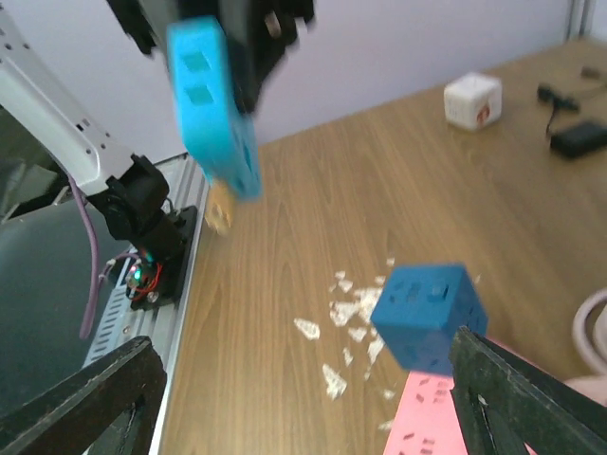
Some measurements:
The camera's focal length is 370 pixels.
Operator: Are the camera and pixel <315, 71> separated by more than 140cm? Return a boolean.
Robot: false
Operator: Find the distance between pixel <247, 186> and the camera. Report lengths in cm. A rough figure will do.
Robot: 14
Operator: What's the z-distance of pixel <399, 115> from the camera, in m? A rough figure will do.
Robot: 0.64
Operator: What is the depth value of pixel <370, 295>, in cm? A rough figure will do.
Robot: 39
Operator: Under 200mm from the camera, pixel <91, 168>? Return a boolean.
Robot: false
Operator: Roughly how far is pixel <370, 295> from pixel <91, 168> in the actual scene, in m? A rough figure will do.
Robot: 0.34
